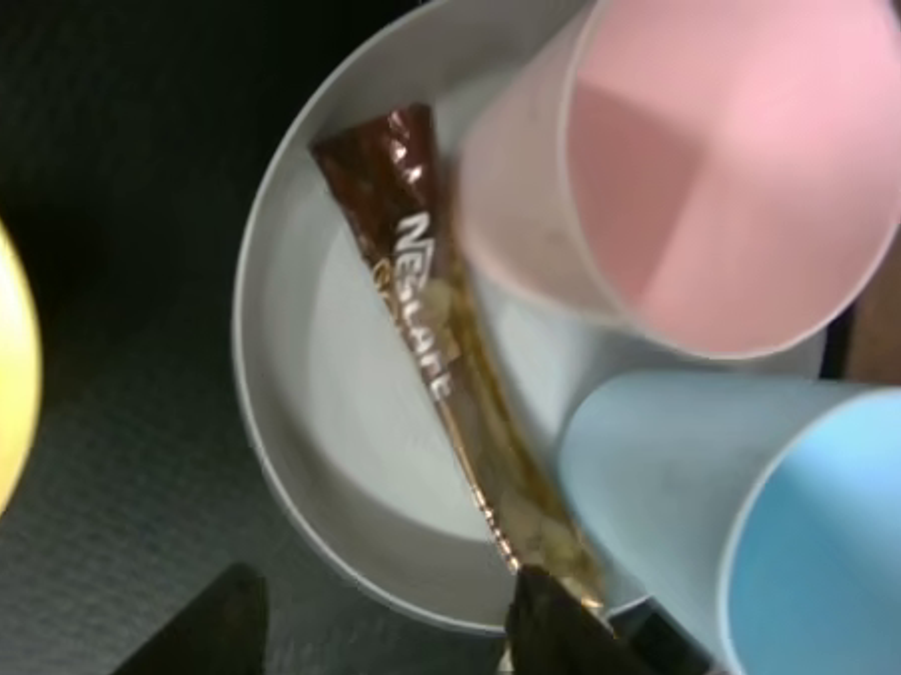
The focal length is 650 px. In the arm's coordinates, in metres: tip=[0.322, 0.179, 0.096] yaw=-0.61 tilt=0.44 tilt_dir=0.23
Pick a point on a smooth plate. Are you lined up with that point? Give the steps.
Smooth plate: pixel (330, 432)
Going straight down, the gripper lands at: (285, 445)
Gap right in the image ≈ 0.014 m
Gap up in the image ≈ 0.003 m
Image right, in the arm's axes = (cos(yaw), sin(yaw)) = (cos(-0.61), sin(-0.61)) = (0.820, -0.573)
Image up, in the arm's axes = (-sin(yaw), cos(yaw)) = (0.573, 0.820)
Move = gap right * image right + gap up * image up = 0.014 * (0.820, -0.573) + 0.003 * (0.573, 0.820) = (0.013, -0.006) m
Goal = tip + move = (0.322, 0.179) + (0.013, -0.006) = (0.335, 0.173) m
Length of the move = sqrt(0.013^2 + (-0.006)^2) = 0.014 m
Lined up (within 0.02 m)? 0.014 < 0.02, so yes
